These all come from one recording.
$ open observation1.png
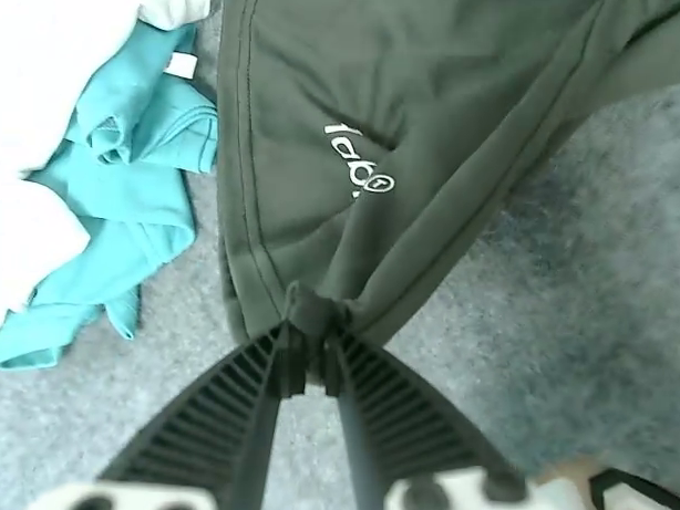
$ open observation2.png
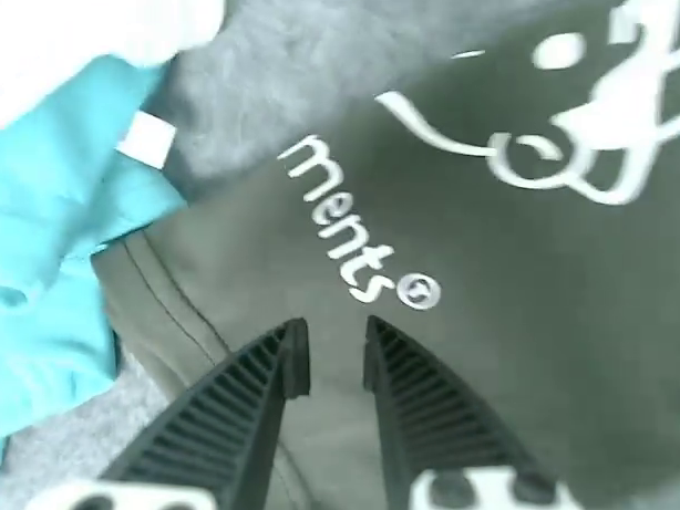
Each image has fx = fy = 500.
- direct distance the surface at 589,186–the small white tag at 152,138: 14 centimeters
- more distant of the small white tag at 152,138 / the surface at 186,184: the surface at 186,184
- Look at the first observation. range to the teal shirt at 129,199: 27 centimeters
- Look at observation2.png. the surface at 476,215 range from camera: 16 centimeters
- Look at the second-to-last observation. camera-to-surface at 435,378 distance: 23 centimeters
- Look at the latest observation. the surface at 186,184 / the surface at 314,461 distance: 11 centimeters
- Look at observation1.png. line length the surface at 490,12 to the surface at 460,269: 12 centimeters
